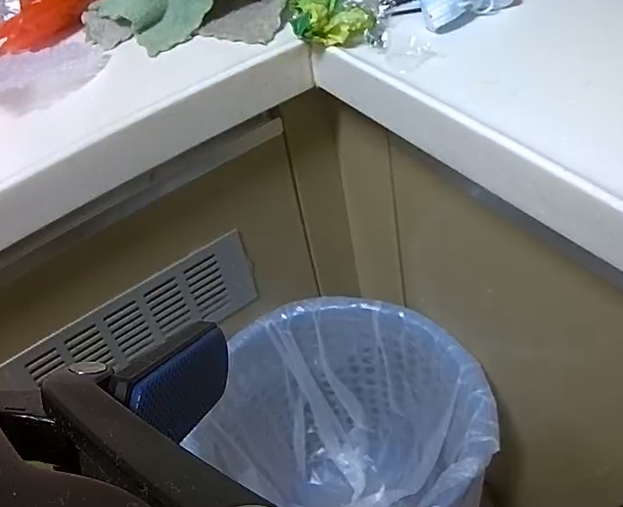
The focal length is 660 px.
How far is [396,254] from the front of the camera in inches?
22.01

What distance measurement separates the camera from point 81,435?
0.080 m

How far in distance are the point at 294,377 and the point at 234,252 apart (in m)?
0.148

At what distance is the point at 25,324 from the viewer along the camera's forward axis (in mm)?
462

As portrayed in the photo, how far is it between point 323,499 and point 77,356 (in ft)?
1.026

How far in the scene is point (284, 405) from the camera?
0.635 meters

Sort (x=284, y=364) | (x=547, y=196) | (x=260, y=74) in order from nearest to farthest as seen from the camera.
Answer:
(x=547, y=196)
(x=260, y=74)
(x=284, y=364)

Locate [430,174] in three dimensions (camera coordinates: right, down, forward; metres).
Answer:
(0.080, -0.053, 0.444)

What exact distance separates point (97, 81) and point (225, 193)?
12.8 centimetres

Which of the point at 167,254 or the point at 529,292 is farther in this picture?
the point at 167,254

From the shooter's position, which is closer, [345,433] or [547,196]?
[547,196]

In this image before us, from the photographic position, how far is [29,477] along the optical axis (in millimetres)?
66

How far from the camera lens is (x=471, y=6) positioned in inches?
17.04

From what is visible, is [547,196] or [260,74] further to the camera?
[260,74]

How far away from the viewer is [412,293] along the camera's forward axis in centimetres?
56.9

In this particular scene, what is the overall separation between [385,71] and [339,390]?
0.346 m

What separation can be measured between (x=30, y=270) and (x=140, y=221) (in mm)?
89

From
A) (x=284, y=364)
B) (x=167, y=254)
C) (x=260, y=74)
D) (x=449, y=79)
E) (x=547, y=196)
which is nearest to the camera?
(x=547, y=196)

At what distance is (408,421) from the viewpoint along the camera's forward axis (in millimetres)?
629

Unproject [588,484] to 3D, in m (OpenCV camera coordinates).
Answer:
(0.205, 0.185, 0.466)

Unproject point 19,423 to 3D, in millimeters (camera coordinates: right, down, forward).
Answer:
(-42, 25, 87)

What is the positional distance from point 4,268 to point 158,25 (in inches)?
8.60

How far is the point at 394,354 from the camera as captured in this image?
23.51 inches
